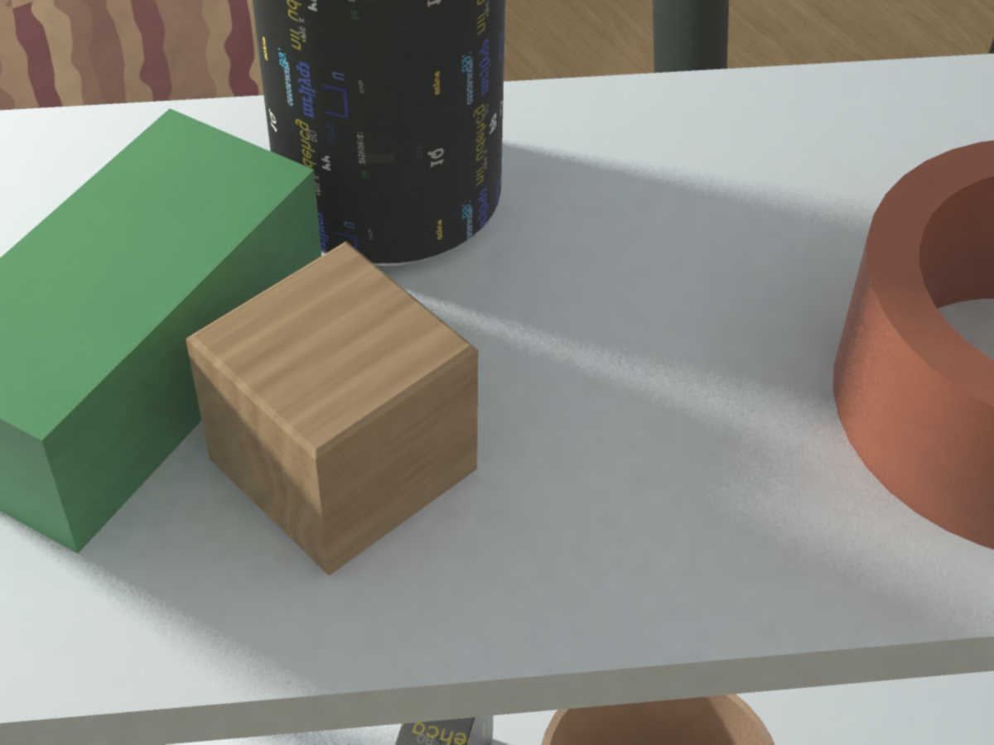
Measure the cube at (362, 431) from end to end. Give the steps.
Physical size ≈ 6.6 cm
Opposite edges: (262, 292), (419, 509)
Apparent size = √((419 - 262)² + (509 - 292)²) = 268 px
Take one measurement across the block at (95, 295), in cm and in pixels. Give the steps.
Physical size ≈ 5.2 cm
Opposite edges: (19, 240), (190, 364)
Apparent size = √((190 - 19)² + (364 - 240)²) = 211 px
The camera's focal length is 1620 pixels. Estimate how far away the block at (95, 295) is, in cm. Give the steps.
Distance = focal length · physical size / apparent size = 1620 · 5.2 / 211 = 39.9 cm
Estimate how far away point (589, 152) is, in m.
0.492
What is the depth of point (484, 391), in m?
0.429
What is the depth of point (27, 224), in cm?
46.8
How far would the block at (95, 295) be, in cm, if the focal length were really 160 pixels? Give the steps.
Distance = focal length · physical size / apparent size = 160 · 5.2 / 211 = 3.9 cm
